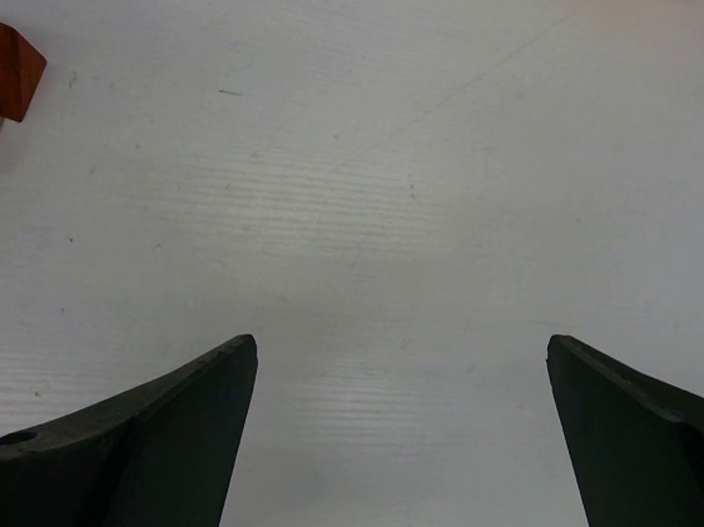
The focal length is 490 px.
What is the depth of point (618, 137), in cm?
28.2
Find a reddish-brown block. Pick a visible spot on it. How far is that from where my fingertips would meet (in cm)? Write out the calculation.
Where the fingertips would meet: pixel (406, 336), depth ≈ 14.9 cm
Reddish-brown block: pixel (23, 63), depth ≈ 18.4 cm
Ahead = object depth − fingertip depth = 18.4 − 14.9 = 3.5 cm
Right of the fingertips ≈ -14.5 cm
Down from the fingertips ≈ -9.9 cm
Total distance = √(ahead² + right² + down²) = √(3.5² + (-14.5)² + (-9.9)²) = 17.9 cm
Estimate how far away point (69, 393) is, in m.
0.203
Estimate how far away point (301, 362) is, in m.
0.232
